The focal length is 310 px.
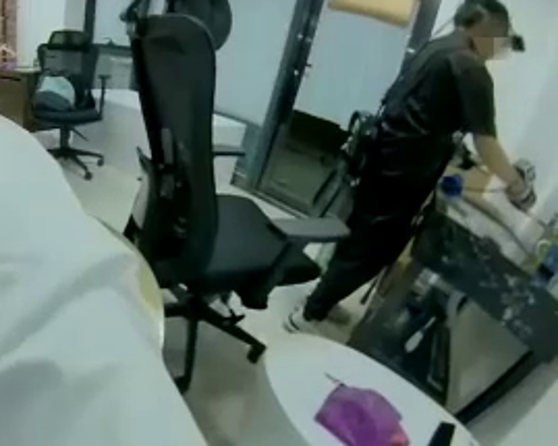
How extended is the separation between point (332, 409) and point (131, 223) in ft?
2.45

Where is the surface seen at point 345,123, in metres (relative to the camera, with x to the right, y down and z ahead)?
(0.521, -0.749, 2.597)

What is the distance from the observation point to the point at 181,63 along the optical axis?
0.56 metres

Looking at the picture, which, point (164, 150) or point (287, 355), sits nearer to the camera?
point (287, 355)

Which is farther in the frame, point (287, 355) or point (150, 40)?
point (287, 355)

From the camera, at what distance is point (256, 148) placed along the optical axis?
2865 millimetres

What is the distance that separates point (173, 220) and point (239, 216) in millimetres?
338

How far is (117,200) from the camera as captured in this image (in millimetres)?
2020

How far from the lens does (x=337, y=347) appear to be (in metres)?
0.85

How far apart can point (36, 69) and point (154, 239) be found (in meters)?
2.44

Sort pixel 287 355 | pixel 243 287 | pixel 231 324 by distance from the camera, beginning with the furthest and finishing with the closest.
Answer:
pixel 231 324 > pixel 243 287 > pixel 287 355

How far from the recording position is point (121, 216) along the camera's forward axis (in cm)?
185.5

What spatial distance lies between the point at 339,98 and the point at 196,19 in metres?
2.22

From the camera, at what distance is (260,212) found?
123.0 cm

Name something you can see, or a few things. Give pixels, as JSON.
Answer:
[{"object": "person", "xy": [432, 127]}]

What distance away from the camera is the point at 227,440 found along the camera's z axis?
893mm

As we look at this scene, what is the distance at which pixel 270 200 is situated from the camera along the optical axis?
296.7cm

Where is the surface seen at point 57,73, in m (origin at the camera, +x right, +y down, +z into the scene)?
(-1.577, -1.308, 2.041)
